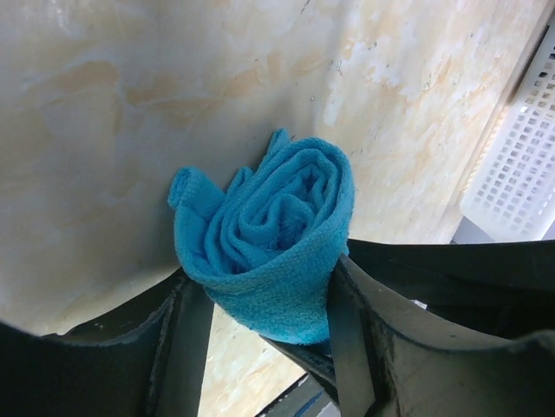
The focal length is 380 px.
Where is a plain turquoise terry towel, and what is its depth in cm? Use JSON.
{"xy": [259, 232], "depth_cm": 12.4}
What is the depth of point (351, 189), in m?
0.128
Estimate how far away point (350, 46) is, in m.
0.159
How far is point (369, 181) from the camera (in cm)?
24.6
